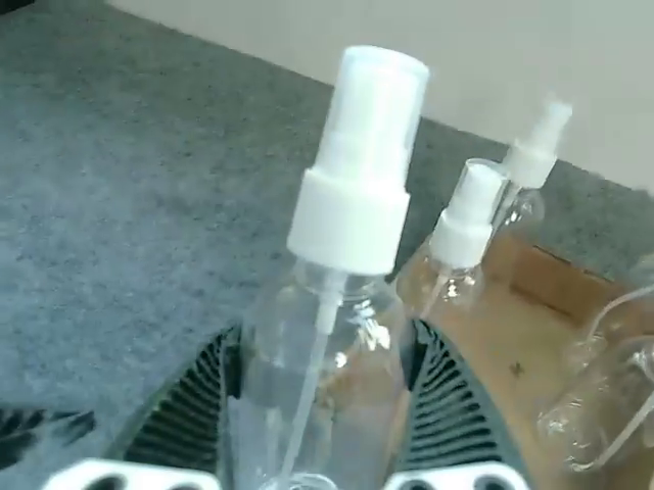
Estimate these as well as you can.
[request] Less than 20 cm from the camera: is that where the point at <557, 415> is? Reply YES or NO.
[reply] NO
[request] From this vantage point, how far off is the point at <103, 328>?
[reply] 29.3 cm from the camera.
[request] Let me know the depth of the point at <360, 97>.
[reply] Its depth is about 8.7 cm.
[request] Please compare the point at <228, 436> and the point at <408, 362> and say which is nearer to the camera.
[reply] The point at <228, 436>, I think.
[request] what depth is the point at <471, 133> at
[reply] 41.9 cm, roughly.
